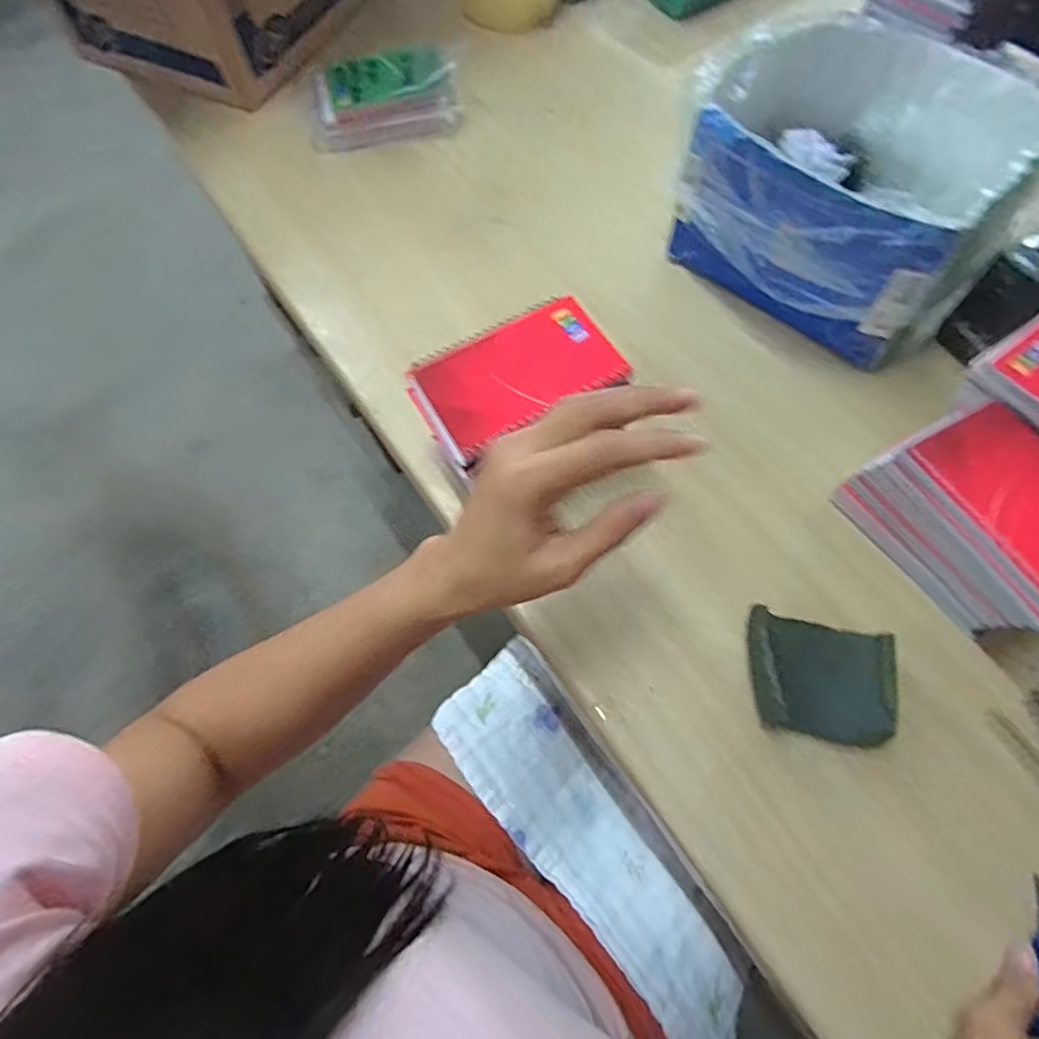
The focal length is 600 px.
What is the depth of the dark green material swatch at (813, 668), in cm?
38.9
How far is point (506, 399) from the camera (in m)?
0.400
